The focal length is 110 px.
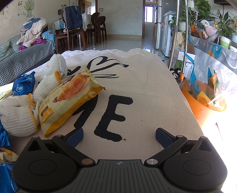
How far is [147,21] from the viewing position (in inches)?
124.08

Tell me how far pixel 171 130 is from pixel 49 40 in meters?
1.91

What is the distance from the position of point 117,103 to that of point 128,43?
2.54m

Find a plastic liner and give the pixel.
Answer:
[217, 102]

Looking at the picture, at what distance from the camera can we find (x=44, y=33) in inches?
49.45

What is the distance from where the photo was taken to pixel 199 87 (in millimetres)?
293

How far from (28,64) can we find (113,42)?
1.92 m

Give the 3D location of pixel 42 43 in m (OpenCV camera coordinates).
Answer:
(-1.127, -0.879, 1.153)

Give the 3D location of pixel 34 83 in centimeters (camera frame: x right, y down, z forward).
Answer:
(-21.7, -5.1, 21.9)

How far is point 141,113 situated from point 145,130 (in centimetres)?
3.2

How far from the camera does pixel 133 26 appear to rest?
3.20 metres

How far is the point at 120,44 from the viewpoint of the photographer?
2149 millimetres

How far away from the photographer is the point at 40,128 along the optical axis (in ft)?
0.48

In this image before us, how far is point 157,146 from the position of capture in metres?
0.13

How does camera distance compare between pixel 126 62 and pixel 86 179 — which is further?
pixel 126 62

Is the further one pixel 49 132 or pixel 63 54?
pixel 63 54

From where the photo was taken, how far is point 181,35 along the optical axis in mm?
917
